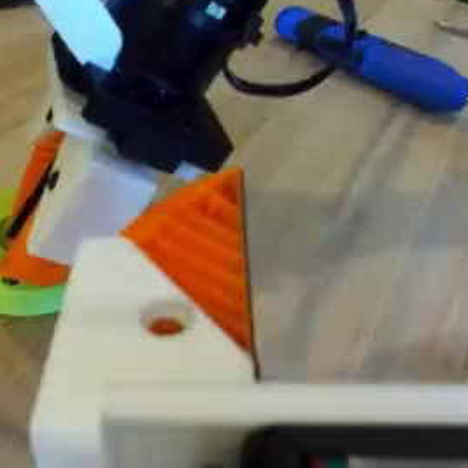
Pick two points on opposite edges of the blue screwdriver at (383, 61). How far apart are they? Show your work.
Actual size ≈ 4.1 cm
Edge pixels: (373, 84), (392, 44)
Apparent size = √((392 - 373)² + (84 - 44)²) = 44 px
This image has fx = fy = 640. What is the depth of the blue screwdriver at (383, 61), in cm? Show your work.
Depth = focal length · actual size / apparent size = 640 · 4.1 / 44 = 59.6 cm
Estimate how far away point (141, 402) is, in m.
0.09
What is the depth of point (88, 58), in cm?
25.0
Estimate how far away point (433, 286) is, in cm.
41.6
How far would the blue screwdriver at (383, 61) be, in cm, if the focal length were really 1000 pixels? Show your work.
Depth = focal length · actual size / apparent size = 1000 · 4.1 / 44 = 93.2 cm
